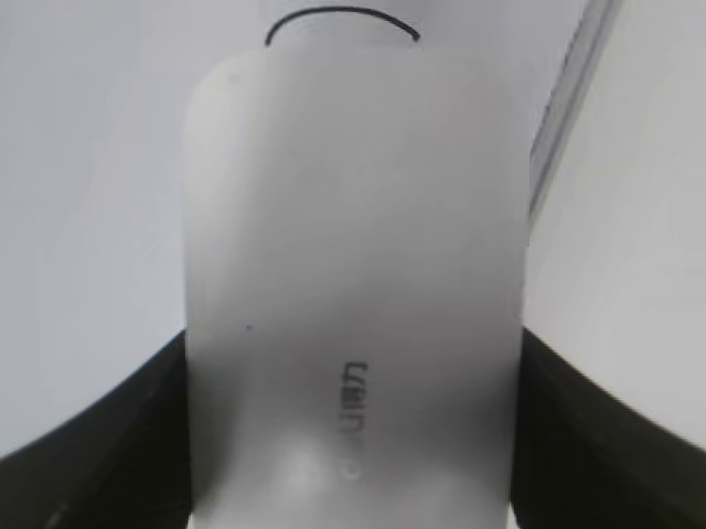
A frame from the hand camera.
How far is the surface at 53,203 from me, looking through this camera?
around 29.4 cm
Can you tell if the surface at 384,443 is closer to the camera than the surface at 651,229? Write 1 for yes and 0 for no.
1
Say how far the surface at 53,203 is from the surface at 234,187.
around 24.8 cm
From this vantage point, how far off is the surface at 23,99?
around 28.6 cm
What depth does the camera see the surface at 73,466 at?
around 6.8 cm
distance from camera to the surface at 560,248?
around 32.9 cm
